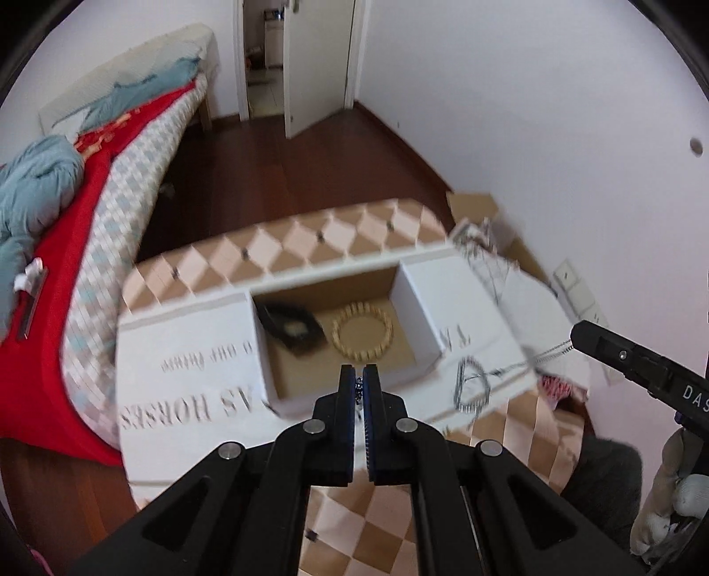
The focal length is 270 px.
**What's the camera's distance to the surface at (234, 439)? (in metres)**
0.253

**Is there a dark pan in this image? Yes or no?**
No

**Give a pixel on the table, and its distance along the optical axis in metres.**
(284, 250), 0.400 metres

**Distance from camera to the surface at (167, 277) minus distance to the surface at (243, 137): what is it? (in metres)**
-1.151

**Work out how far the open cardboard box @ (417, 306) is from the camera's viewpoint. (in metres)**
0.295

